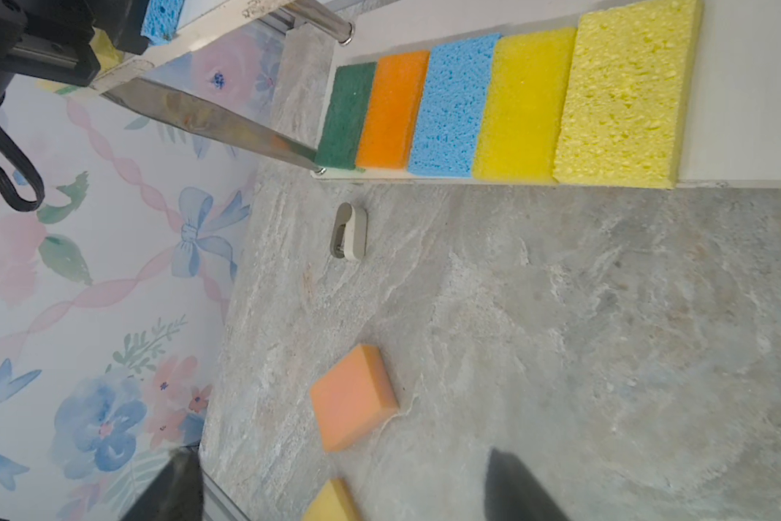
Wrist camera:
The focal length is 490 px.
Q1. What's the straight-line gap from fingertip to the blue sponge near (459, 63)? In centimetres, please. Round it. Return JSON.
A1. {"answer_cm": 41}

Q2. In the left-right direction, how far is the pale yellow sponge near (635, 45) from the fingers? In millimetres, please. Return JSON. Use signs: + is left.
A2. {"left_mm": -207}

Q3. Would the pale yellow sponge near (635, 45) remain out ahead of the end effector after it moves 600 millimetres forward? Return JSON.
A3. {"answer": false}

